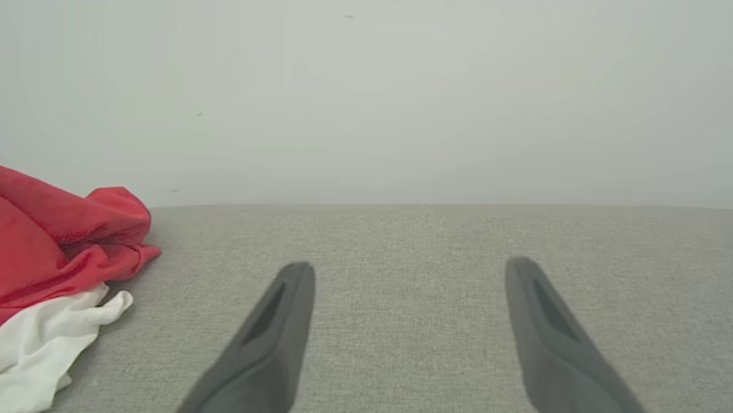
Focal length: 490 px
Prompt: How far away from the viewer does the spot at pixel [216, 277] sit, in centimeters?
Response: 37.8 centimeters.

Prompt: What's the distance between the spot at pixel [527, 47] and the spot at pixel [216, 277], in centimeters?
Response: 44.1 centimeters.

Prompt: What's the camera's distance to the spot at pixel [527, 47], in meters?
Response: 0.577 meters.

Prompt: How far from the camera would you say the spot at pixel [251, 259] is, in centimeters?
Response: 39.7 centimeters.

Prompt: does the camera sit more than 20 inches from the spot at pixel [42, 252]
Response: No.

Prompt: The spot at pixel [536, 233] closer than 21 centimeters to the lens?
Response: No.

